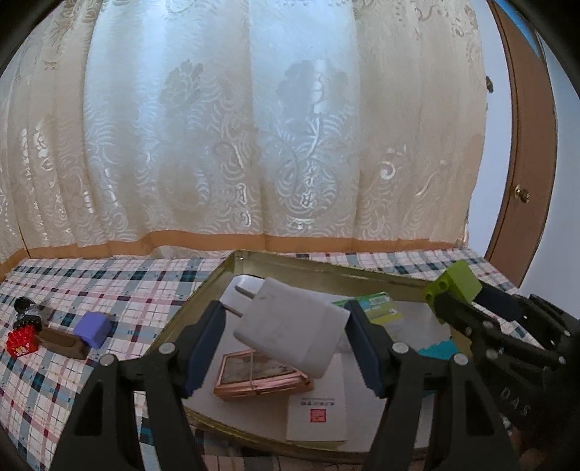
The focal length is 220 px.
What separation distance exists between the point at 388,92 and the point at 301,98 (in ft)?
0.48

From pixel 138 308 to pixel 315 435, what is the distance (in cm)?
24.1

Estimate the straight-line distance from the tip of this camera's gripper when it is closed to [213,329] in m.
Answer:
0.05

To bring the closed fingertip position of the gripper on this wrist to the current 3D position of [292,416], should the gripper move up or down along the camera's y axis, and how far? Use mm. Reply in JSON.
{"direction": "down", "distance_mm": 78}

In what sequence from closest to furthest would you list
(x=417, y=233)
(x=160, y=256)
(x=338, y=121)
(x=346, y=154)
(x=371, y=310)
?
(x=371, y=310) < (x=338, y=121) < (x=346, y=154) < (x=160, y=256) < (x=417, y=233)

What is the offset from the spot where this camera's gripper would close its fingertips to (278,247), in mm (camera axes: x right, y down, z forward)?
(-8, -35, 233)

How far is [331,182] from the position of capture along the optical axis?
1.010 ft

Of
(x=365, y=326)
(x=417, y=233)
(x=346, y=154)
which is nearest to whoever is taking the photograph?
(x=365, y=326)

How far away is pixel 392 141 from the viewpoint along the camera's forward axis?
11.43 inches

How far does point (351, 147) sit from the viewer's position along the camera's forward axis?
0.28m

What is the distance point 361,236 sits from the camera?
1.227ft

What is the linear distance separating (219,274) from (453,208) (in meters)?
0.46

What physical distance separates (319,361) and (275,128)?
0.28 meters

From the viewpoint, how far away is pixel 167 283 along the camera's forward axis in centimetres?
27.6

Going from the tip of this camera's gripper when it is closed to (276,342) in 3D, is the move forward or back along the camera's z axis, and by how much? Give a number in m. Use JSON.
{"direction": "back", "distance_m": 0.036}

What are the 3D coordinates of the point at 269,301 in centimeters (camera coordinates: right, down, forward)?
(-0.7, 2.6, 10.5)

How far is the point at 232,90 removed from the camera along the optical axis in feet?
0.71

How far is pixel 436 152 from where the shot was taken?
29.2cm

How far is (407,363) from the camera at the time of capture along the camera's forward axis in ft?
0.21

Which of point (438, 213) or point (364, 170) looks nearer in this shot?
point (364, 170)

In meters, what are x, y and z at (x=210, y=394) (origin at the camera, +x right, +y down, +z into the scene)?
(-0.060, 0.120, 0.146)

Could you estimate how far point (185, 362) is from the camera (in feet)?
0.22

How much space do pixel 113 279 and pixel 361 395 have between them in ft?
1.17

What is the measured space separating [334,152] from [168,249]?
311 mm

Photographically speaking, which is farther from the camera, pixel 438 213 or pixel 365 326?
pixel 438 213

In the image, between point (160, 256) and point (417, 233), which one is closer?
point (160, 256)

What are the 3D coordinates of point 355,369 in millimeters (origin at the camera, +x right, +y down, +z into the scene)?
(68, 114, 179)
